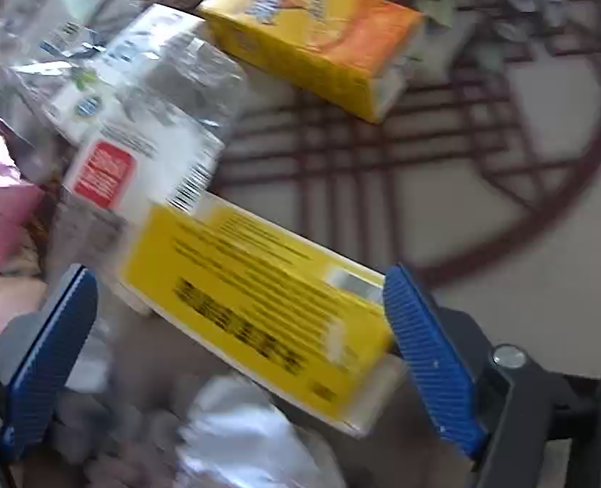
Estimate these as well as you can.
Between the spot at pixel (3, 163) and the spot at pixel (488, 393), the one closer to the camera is the spot at pixel (488, 393).
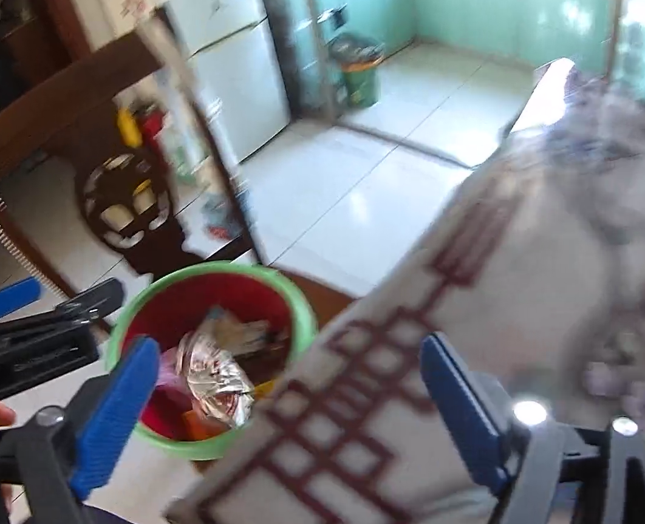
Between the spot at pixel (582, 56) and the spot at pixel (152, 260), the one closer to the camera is the spot at pixel (152, 260).
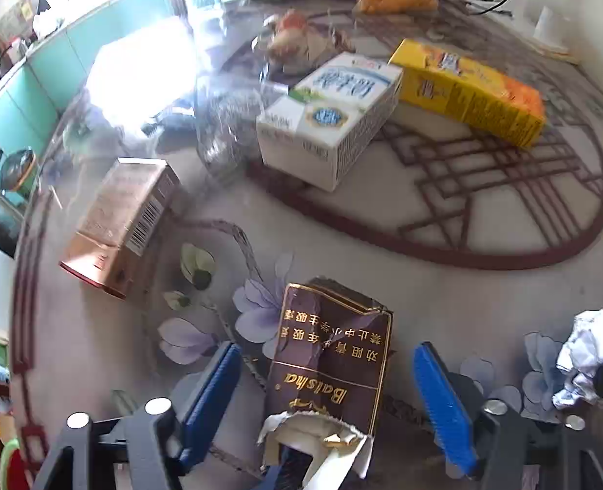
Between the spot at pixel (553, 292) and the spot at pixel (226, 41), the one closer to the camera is the spot at pixel (553, 292).
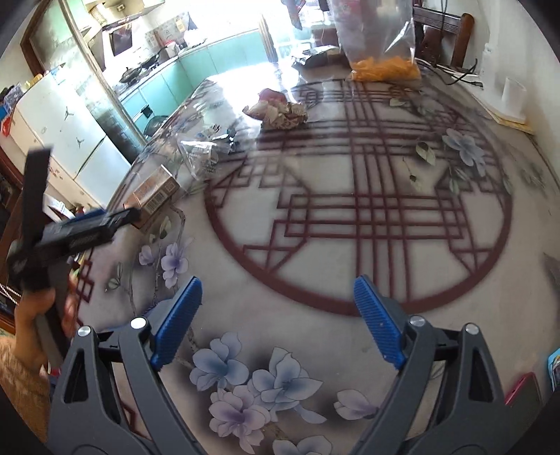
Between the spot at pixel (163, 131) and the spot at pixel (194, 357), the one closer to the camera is the spot at pixel (194, 357).
